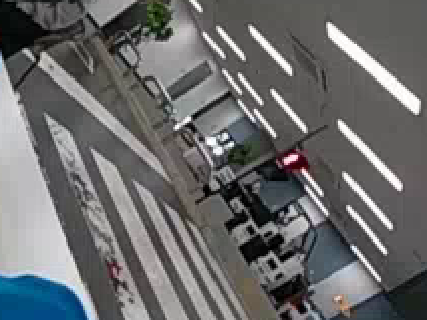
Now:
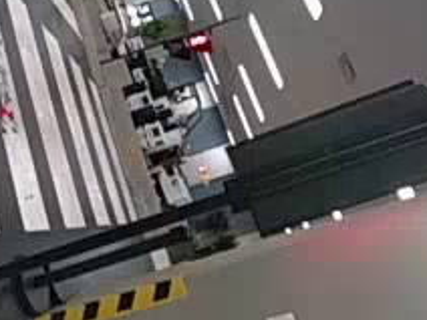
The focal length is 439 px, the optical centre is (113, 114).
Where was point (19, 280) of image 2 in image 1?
out of view
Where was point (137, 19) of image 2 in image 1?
[219, 147]
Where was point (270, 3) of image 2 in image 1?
[357, 104]
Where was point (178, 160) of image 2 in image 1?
[305, 291]
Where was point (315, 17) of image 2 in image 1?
[415, 111]
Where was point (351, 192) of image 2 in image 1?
out of view
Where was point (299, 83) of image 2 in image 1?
[421, 181]
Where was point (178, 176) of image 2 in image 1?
[311, 311]
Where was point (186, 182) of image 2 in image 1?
[322, 315]
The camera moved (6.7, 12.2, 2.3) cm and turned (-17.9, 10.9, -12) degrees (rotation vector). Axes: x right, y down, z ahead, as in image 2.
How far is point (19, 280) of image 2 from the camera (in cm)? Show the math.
Same point in image 1: out of view, so can't triangulate
Depth ≈ 222.1 cm
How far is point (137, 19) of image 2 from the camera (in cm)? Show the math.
Same point in image 1: (219, 147)
Lens distortion: small
Corrected for the turn = (219, 147) rotated by (17.9, -10.9, 12) degrees = (140, 22)
Shift in x = 140 - 137 = 3 px, too small to triangulate
Depth ≈ 822.2 cm
